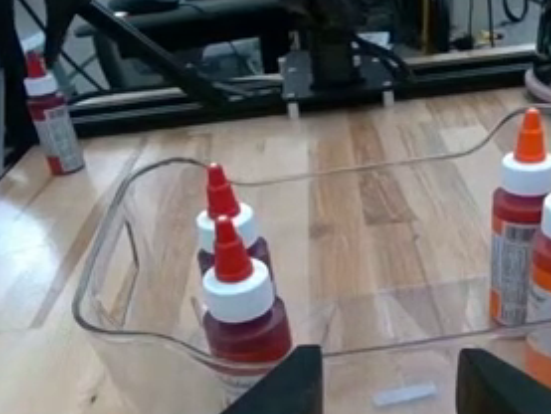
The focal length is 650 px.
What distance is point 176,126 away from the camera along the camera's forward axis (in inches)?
30.68

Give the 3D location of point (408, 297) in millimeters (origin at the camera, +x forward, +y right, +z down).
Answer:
(399, 84, 57)

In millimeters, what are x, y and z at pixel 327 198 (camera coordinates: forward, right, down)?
(546, 44, -7)

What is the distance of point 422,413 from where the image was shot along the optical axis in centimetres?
30.7

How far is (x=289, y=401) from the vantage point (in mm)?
82

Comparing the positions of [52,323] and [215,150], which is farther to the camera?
[215,150]

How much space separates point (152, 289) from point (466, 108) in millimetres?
414

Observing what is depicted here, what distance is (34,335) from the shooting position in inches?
16.72

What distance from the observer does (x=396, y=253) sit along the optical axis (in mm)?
449

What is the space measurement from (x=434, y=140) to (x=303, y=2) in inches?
8.38

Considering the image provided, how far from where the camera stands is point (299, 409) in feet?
0.26

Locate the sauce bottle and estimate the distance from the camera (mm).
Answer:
(52, 118), 665 mm

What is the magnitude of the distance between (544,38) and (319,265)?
396mm

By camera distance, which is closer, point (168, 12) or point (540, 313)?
point (540, 313)

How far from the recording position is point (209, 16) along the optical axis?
1105 mm

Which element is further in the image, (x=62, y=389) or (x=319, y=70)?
(x=319, y=70)

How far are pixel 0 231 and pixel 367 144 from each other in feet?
1.13

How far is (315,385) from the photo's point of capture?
0.291 feet

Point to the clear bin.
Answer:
[390,281]
